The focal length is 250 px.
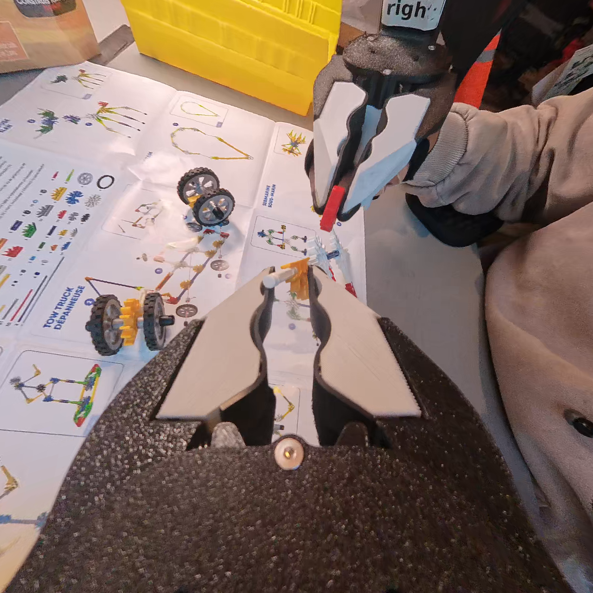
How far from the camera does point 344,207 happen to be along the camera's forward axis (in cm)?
13.7

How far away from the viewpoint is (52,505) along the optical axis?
153 mm

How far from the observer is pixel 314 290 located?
12.5cm

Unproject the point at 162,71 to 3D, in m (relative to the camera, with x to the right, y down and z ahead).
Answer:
(-0.199, -0.334, 0.369)

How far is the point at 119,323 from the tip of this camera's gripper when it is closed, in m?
0.140

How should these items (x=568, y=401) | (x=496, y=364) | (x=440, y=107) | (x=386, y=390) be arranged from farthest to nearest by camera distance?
(x=496, y=364)
(x=568, y=401)
(x=440, y=107)
(x=386, y=390)

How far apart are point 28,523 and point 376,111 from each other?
35.1 centimetres

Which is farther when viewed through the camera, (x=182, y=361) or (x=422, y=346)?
(x=422, y=346)

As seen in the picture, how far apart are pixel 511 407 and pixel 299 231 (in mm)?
287

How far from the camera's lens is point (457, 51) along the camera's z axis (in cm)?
79.7

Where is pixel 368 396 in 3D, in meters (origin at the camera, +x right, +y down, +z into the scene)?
(0.020, 0.027, 0.068)

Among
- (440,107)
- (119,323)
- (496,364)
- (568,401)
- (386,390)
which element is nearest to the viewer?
(386,390)

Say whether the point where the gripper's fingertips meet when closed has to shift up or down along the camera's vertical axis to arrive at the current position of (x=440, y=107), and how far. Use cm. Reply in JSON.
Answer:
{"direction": "up", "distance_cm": 10.4}

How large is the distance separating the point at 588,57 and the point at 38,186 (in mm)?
3432

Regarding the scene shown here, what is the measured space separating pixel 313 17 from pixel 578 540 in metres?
0.770

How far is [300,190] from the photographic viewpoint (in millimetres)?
333

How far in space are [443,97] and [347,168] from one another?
2.77 inches

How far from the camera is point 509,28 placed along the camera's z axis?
2.281 m

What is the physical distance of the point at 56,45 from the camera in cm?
30.6

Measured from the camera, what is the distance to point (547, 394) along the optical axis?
0.226 m

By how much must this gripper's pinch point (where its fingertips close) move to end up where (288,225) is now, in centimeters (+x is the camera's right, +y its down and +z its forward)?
(-0.9, -7.1, 14.9)

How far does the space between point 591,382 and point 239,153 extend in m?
0.434

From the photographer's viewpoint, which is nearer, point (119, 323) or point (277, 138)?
point (119, 323)

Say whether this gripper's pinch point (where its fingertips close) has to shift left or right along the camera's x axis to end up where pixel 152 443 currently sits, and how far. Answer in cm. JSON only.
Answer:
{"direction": "left", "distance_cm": 3.3}

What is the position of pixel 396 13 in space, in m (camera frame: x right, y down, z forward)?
(0.069, -0.197, 0.173)

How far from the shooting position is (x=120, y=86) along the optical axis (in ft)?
1.087

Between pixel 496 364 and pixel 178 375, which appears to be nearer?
pixel 178 375
